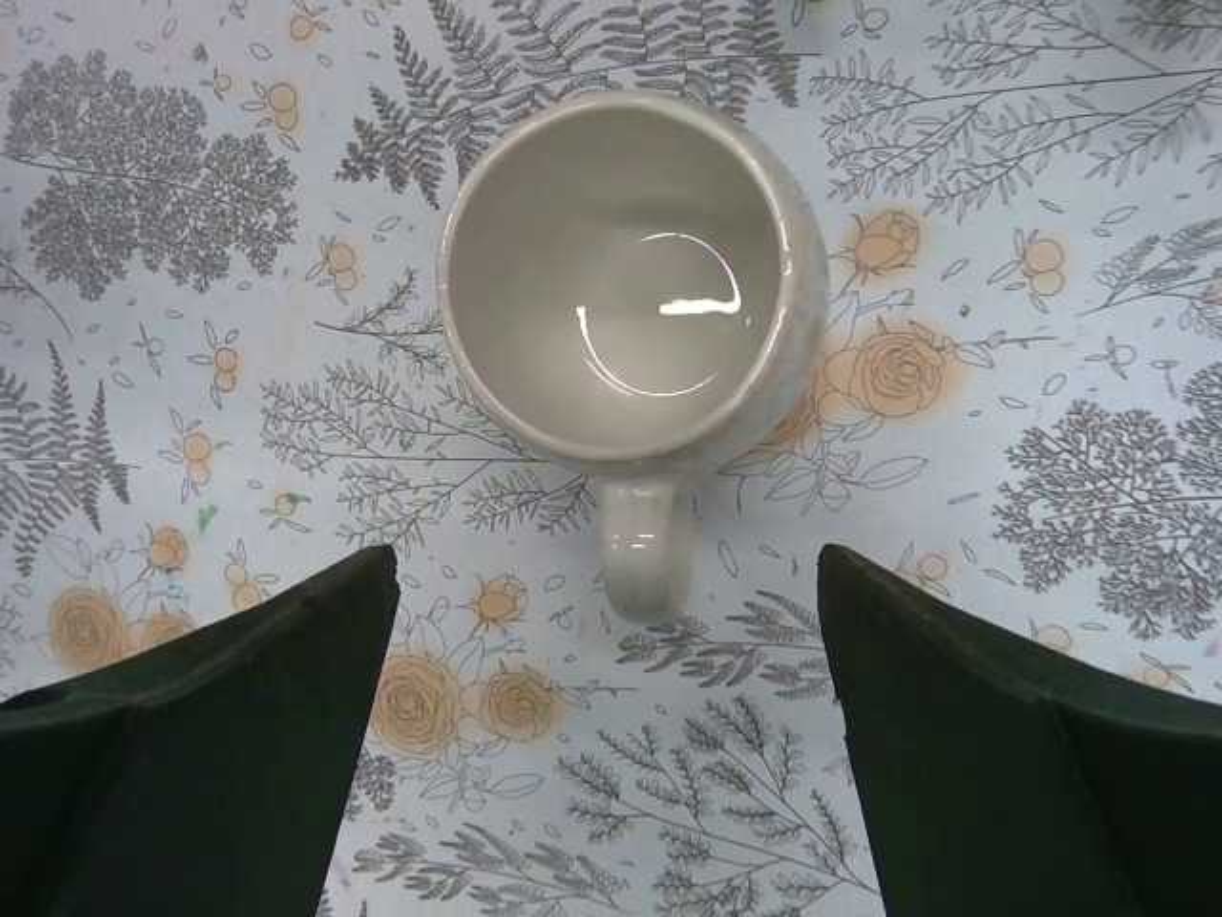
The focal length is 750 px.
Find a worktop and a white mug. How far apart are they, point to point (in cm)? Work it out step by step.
Worktop: at (1070, 172), depth ≈ 21.3 cm
White mug: at (640, 287), depth ≈ 24.3 cm
Offset in the image plane ≈ 12.5 cm
Depth offset = 24.3 − 21.3 = 3.0 cm
Straight-line distance = √(offset in the image plane² + depth offset²) = √(12.5² + 3.0²) = 12.9 cm
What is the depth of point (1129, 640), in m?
0.22
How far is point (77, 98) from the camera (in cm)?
28.0
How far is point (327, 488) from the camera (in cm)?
27.6
